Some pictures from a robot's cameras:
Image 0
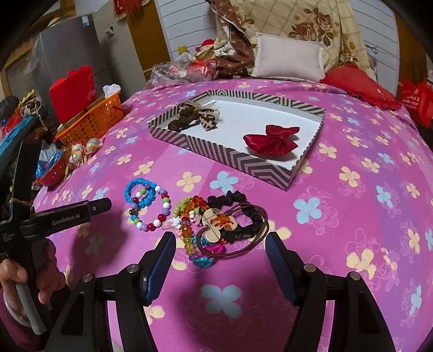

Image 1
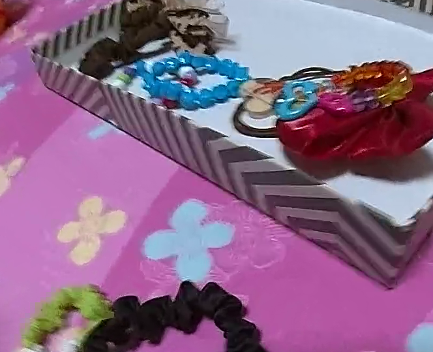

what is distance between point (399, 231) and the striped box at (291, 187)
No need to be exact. 42 mm
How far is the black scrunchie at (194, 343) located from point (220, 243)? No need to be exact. 45 mm
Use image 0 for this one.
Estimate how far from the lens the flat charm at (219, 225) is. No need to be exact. 163 mm
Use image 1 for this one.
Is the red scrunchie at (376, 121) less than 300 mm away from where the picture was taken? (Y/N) Y
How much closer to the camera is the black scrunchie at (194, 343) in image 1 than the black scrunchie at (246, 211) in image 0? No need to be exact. 52 mm
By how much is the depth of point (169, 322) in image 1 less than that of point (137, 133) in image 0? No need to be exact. 269 mm
